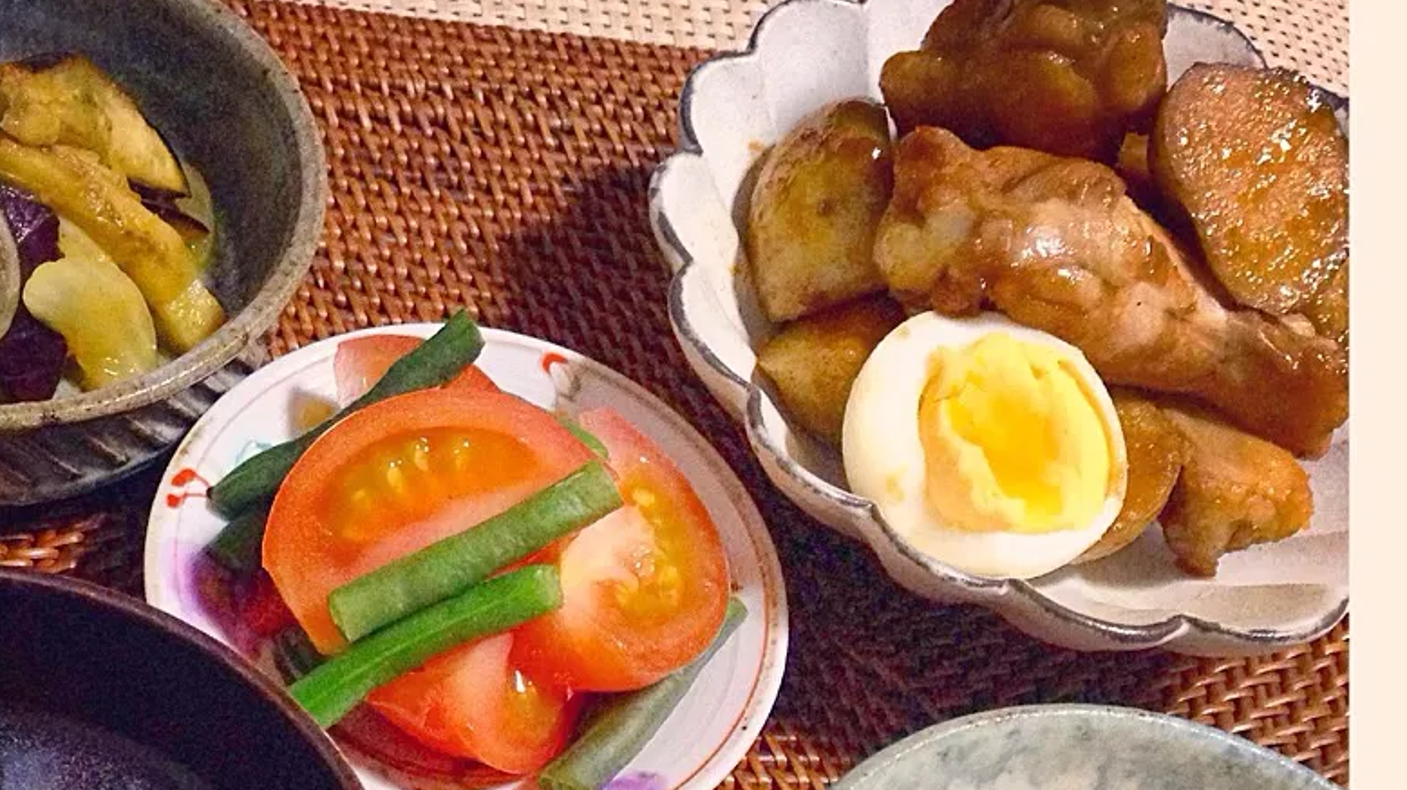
Operator: is the scalloped white bowl near 812,470 thinner than 6.8 cm across
Yes or no?
Robot: no
Operator: How far does the scalloped white bowl near 812,470 lie from the point of view of this shot? (Unit: cm)
Robot: 43.5 cm
